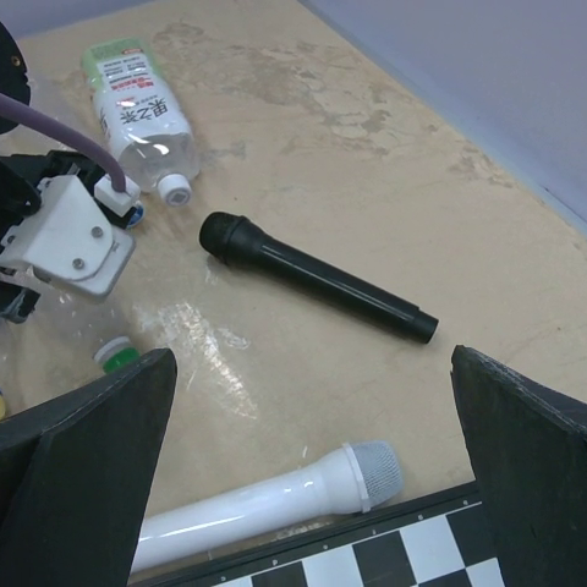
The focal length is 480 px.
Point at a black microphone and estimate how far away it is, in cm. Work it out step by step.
Position in the image: (229, 237)
Edge pixels: (203, 225), (430, 338)
Span in the image = √((430 − 203)² + (338 − 225)²) = 254 px
Actual span ≈ 23.0 cm
Distance = focal length × actual span ÷ span in the image = 480 × 23.0 ÷ 254 = 43.5 cm
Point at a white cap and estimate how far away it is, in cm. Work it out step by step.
Position in the image: (175, 190)
Edge pixels: (159, 195), (189, 185)
Span in the image = √((189 − 159)² + (195 − 185)²) = 32 px
Actual span ≈ 3.0 cm
Distance = focal length × actual span ÷ span in the image = 480 × 3.0 ÷ 32 = 45.0 cm
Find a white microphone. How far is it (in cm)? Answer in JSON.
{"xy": [357, 477], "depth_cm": 33.0}
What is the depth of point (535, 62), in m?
0.51
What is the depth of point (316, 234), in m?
0.50
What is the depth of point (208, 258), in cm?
47.7
